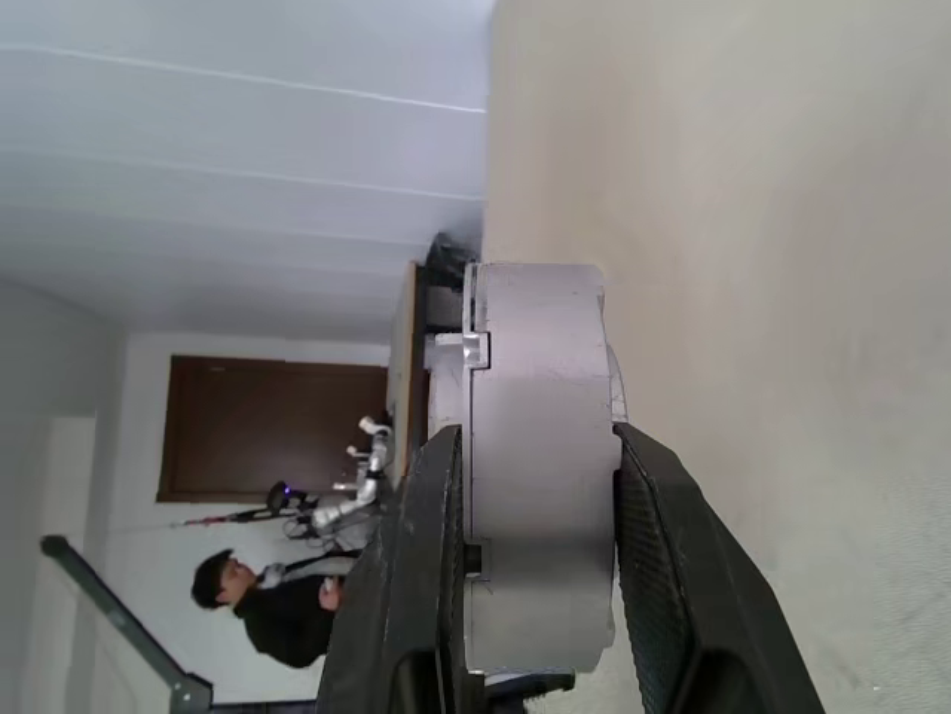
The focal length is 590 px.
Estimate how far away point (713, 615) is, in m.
0.06
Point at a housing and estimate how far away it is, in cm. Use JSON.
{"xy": [540, 448], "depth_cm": 9.0}
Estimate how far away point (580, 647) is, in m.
0.09
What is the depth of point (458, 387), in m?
0.10
